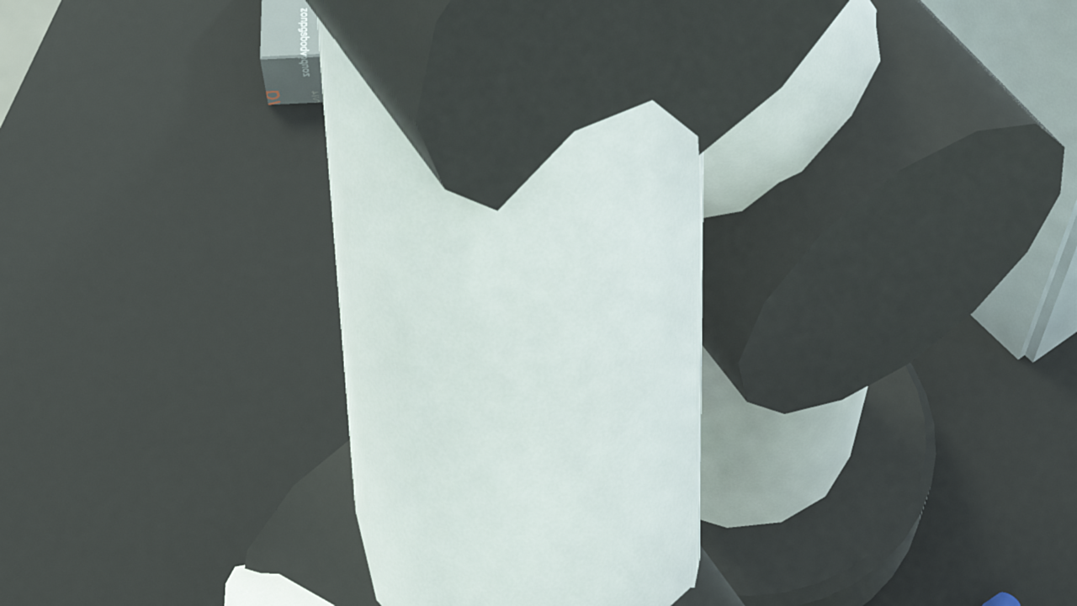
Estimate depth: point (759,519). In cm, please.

65.7

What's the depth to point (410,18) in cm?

34.8

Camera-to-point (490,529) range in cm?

42.7

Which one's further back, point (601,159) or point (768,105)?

point (768,105)

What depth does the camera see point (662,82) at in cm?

39.3

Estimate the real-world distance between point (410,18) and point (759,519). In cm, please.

34.6

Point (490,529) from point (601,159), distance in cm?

8.8

